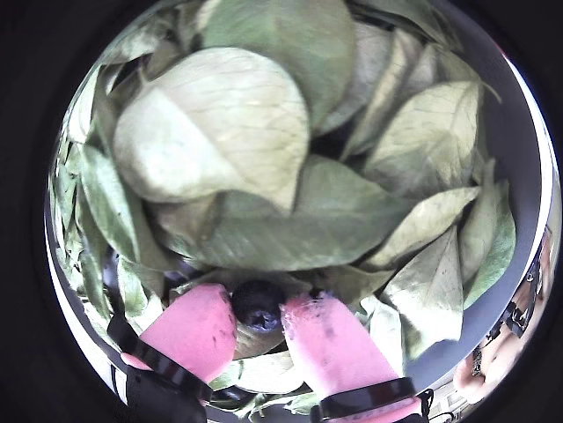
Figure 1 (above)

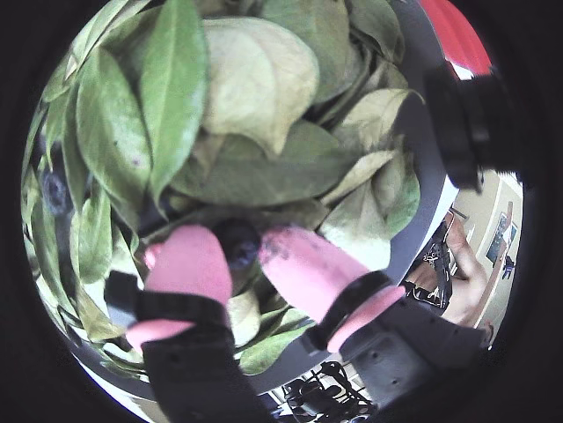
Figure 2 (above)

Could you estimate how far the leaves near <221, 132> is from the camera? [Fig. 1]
It's roughly 94 mm from the lens.

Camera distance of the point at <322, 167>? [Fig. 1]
101 mm or so.

